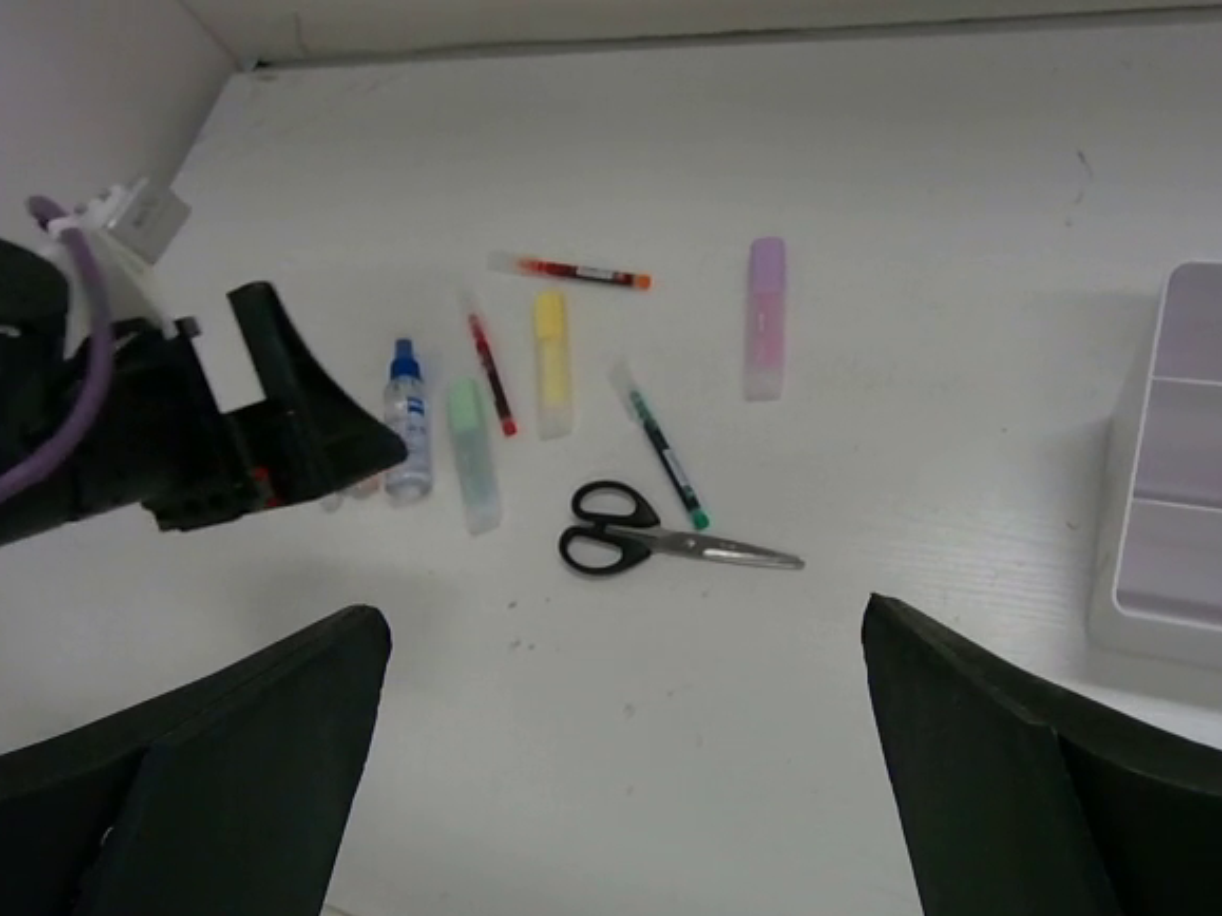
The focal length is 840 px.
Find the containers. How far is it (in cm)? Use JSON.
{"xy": [1218, 634], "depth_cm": 36.7}
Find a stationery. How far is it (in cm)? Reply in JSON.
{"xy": [545, 370], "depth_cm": 59.9}
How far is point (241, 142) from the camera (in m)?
0.827
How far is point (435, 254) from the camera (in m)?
0.687
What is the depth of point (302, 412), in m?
0.373
